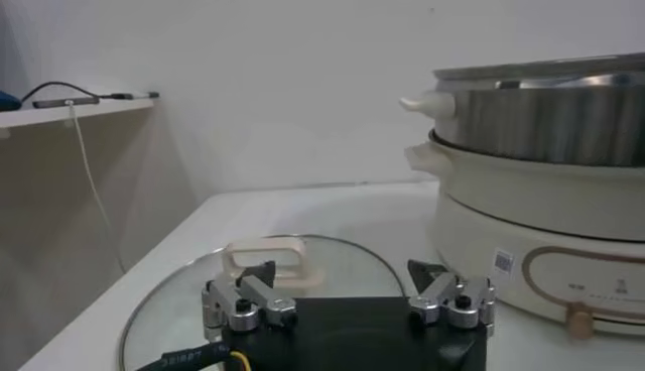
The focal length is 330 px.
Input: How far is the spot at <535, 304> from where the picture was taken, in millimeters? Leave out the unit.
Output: 290
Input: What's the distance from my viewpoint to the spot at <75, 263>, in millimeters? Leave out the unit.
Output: 813
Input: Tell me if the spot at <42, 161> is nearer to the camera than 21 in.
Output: No.
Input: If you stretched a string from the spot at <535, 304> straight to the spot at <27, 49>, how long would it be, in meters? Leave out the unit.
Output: 0.948
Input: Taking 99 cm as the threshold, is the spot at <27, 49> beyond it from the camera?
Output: No.
